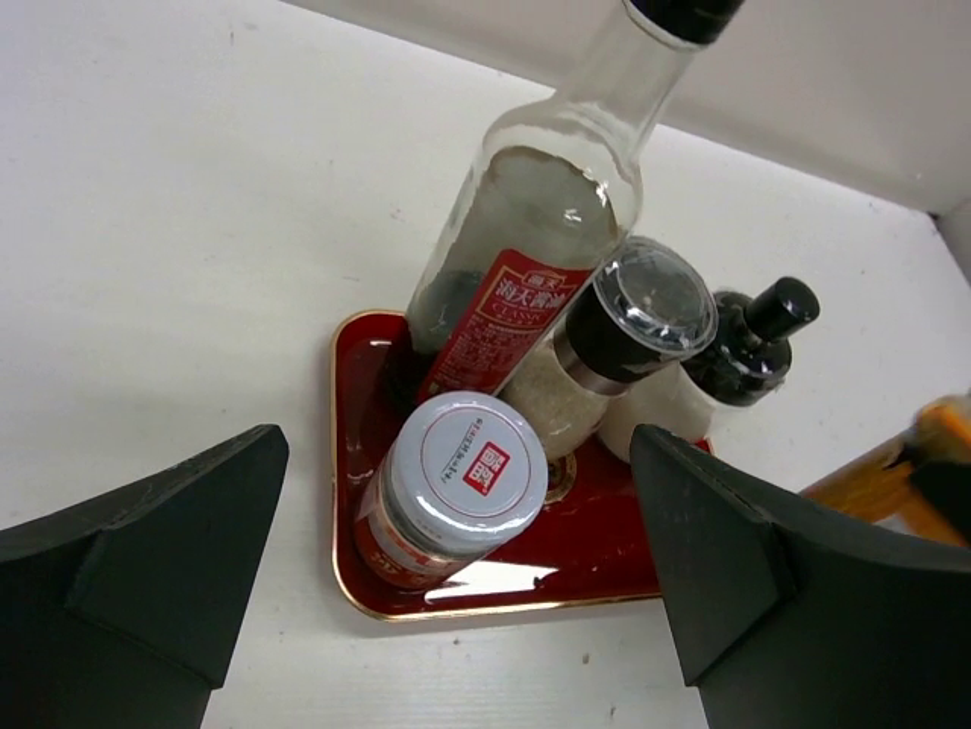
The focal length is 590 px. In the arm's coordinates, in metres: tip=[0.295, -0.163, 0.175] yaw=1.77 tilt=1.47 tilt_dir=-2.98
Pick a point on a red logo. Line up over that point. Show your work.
Red logo: pixel (490, 462)
Where the gripper would land: (344, 578)
Offset right in the picture: about 0.038 m
Offset up in the picture: about 0.029 m
Picture right, in the arm's axes = (cos(yaw), sin(yaw)) = (cos(1.77), sin(1.77)) = (-0.198, 0.980)
Picture up, in the arm's axes = (-sin(yaw), cos(yaw)) = (-0.980, -0.198)
Move = offset right * picture right + offset up * picture up = 0.038 * (-0.198, 0.980) + 0.029 * (-0.980, -0.198) = (-0.036, 0.031) m
New position = tip + move = (0.295, -0.163) + (-0.036, 0.031) = (0.259, -0.132) m
Distance to move = sqrt((-0.036)^2 + 0.031^2) = 0.048 m
Lined up before the move (within 0.02 m)? 0.048 >= 0.02, so no
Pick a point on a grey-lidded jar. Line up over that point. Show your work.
Grey-lidded jar: pixel (645, 315)
Where the gripper would land: (344, 578)
Offset right in the picture: about 0.090 m
Offset up in the picture: about 0.086 m
Picture right, in the arm's axes = (cos(yaw), sin(yaw)) = (cos(1.77), sin(1.77)) = (-0.198, 0.980)
Picture up, in the arm's axes = (-sin(yaw), cos(yaw)) = (-0.980, -0.198)
Move = offset right * picture right + offset up * picture up = 0.090 * (-0.198, 0.980) + 0.086 * (-0.980, -0.198) = (-0.102, 0.071) m
New position = tip + move = (0.295, -0.163) + (-0.102, 0.071) = (0.193, -0.092) m
Distance to move = sqrt((-0.102)^2 + 0.071^2) = 0.124 m
Lined up before the move (within 0.02 m)? 0.124 >= 0.02, so no
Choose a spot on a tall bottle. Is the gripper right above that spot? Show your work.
Tall bottle: pixel (548, 201)
Where the gripper would land: (344, 578)
Offset right in the picture: about 0.026 m
Offset up in the picture: about 0.088 m
Picture right, in the arm's axes = (cos(yaw), sin(yaw)) = (cos(1.77), sin(1.77)) = (-0.198, 0.980)
Picture up, in the arm's axes = (-sin(yaw), cos(yaw)) = (-0.980, -0.198)
Move = offset right * picture right + offset up * picture up = 0.026 * (-0.198, 0.980) + 0.088 * (-0.980, -0.198) = (-0.091, 0.008) m
New position = tip + move = (0.295, -0.163) + (-0.091, 0.008) = (0.204, -0.155) m
Distance to move = sqrt((-0.091)^2 + 0.008^2) = 0.091 m
Lined up (within 0.02 m)? 0.091 >= 0.02, so no
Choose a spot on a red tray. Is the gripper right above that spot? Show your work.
Red tray: pixel (581, 555)
Where the gripper would land: (344, 578)
Offset right in the picture: about 0.131 m
Offset up in the picture: about 0.028 m
Picture right, in the arm's axes = (cos(yaw), sin(yaw)) = (cos(1.77), sin(1.77)) = (-0.198, 0.980)
Picture up, in the arm's axes = (-sin(yaw), cos(yaw)) = (-0.980, -0.198)
Move = offset right * picture right + offset up * picture up = 0.131 * (-0.198, 0.980) + 0.028 * (-0.980, -0.198) = (-0.053, 0.123) m
New position = tip + move = (0.295, -0.163) + (-0.053, 0.123) = (0.242, -0.040) m
Distance to move = sqrt((-0.053)^2 + 0.123^2) = 0.134 m
Lined up (within 0.02 m)? 0.134 >= 0.02, so no
